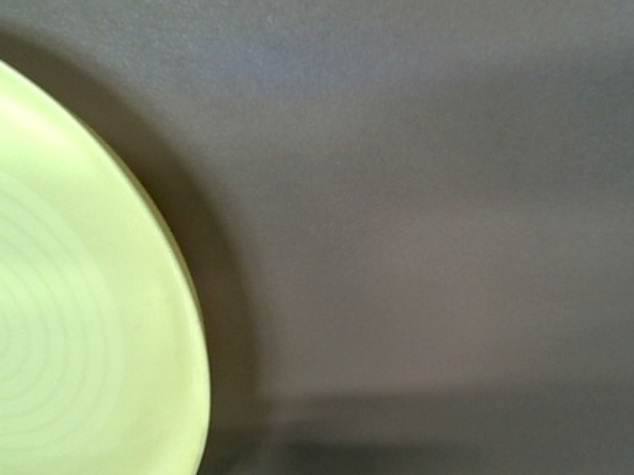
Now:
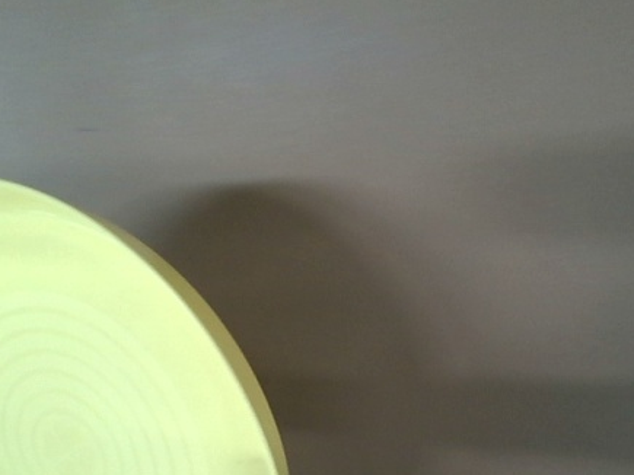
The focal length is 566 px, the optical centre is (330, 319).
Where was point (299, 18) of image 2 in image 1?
out of view
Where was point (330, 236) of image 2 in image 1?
out of view
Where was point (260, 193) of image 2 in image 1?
out of view
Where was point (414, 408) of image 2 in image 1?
out of view
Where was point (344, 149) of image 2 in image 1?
out of view
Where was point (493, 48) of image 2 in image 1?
out of view
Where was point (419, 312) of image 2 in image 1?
out of view
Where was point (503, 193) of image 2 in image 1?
out of view
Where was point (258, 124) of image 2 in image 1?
out of view
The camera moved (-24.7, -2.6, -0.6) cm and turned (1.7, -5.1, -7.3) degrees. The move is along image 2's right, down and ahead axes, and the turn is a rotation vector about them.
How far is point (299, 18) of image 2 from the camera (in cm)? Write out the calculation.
Match in image 1: out of view, so can't triangulate
Depth ≈ 19.9 cm
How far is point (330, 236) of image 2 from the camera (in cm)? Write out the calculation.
Match in image 1: out of view, so can't triangulate
Depth ≈ 22.5 cm
